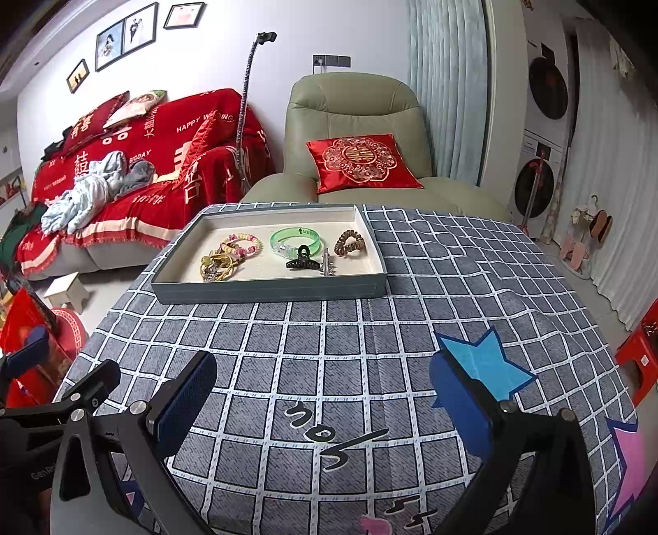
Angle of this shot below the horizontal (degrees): 35
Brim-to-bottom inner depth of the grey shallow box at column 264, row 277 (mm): 29
